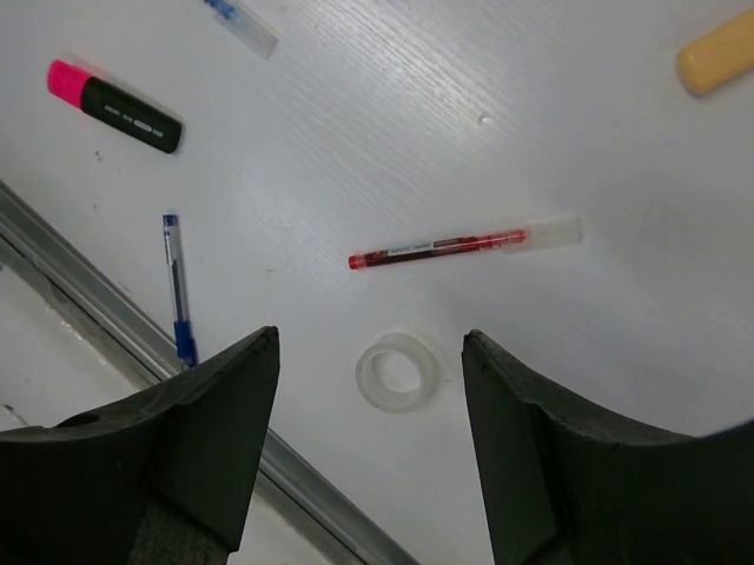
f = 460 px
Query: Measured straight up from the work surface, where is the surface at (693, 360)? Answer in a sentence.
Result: Its height is 0.0 centimeters.
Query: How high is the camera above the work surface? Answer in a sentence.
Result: The camera is at 28.4 centimeters.
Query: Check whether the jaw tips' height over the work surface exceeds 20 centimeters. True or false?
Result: False.
